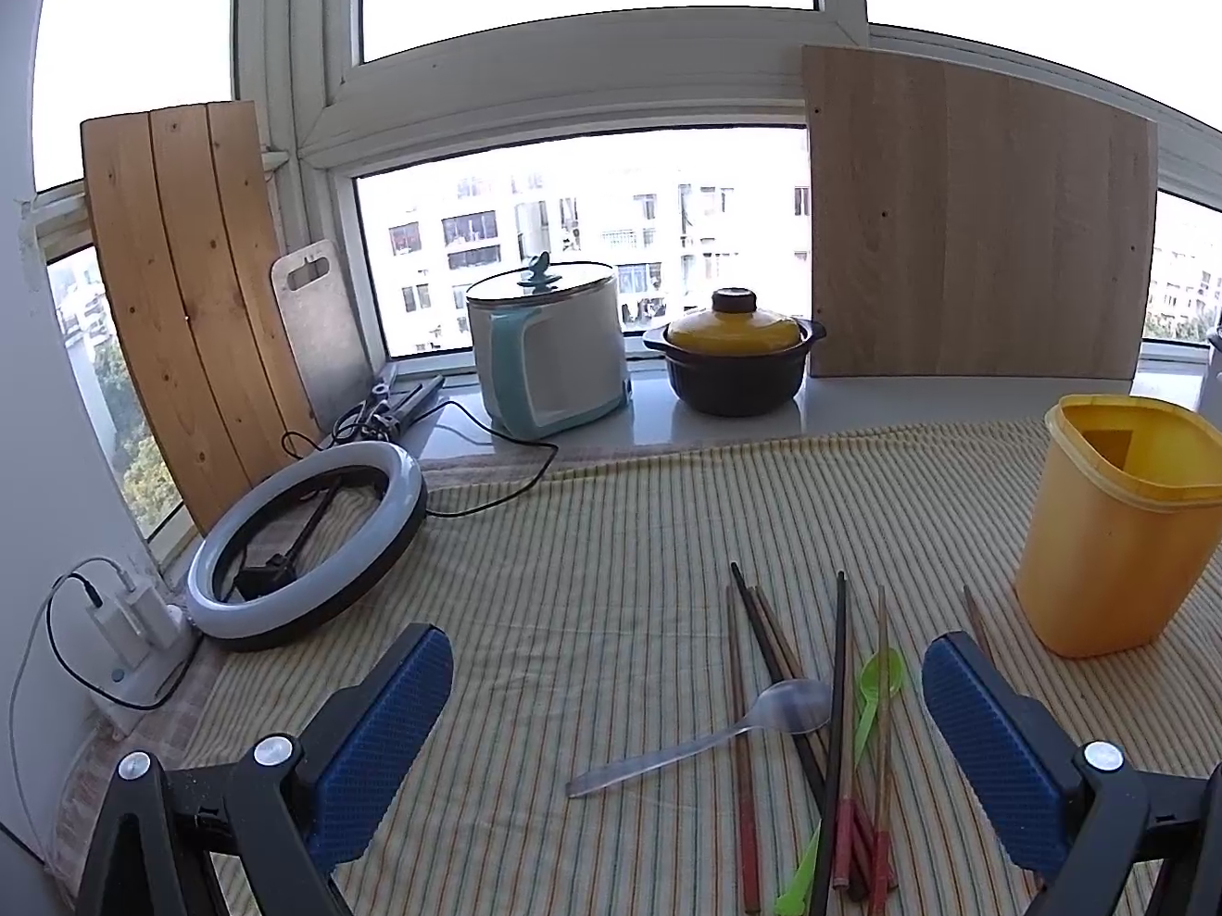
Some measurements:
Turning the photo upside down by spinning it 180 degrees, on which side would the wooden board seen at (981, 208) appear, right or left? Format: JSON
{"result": "left"}
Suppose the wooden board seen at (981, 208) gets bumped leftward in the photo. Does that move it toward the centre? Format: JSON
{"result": "yes"}
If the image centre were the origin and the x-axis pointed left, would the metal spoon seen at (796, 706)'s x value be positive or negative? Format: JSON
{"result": "negative"}
